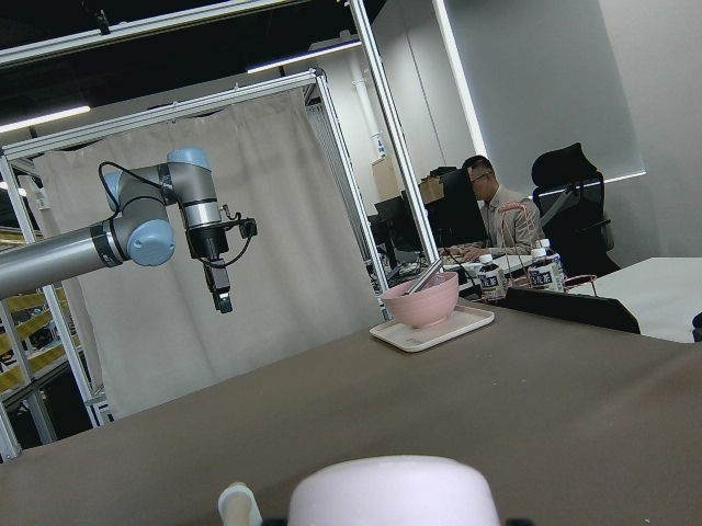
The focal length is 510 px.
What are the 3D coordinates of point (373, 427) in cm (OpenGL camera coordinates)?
(3.1, -24.6, -74.9)

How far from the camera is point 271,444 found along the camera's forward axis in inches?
31.83

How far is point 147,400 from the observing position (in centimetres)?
182.8

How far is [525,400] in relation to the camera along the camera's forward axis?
68.3 cm

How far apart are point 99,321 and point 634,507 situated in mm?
1783

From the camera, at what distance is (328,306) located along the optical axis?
6.633ft

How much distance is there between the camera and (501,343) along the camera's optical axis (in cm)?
93.8

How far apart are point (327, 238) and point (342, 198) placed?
0.604 feet

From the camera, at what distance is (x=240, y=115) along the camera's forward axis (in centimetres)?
197.5

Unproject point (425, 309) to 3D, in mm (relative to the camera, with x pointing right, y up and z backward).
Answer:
(169, -113, -1183)

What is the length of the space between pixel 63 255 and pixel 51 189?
3.934 ft

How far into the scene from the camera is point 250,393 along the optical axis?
1.129 meters

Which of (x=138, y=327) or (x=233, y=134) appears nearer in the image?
(x=138, y=327)

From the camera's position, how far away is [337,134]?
208.3 centimetres

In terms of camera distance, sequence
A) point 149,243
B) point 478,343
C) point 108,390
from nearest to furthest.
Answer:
point 149,243 → point 478,343 → point 108,390

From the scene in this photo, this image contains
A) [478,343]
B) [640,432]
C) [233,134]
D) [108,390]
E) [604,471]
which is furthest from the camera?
[233,134]

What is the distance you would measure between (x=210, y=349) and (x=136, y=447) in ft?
2.983

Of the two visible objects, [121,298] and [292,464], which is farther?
[121,298]

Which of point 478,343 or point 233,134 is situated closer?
point 478,343

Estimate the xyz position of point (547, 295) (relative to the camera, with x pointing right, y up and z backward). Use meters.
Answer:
(0.390, -0.068, -1.012)

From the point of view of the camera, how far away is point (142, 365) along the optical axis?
1.831 metres

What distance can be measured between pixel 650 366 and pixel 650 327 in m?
0.467

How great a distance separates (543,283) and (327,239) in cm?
107.1
